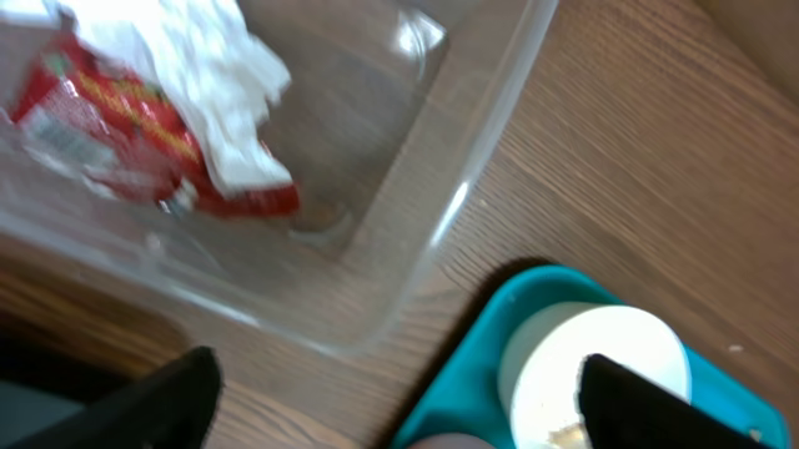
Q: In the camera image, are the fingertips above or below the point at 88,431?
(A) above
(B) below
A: A
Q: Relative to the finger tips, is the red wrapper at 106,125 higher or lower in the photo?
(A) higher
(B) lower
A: A
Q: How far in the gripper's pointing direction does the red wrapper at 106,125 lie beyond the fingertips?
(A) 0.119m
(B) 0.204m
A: A
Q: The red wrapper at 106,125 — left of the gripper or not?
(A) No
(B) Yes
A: B
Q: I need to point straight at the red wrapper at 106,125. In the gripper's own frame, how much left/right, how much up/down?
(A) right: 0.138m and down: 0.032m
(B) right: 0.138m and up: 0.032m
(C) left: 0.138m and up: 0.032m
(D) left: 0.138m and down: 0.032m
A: C
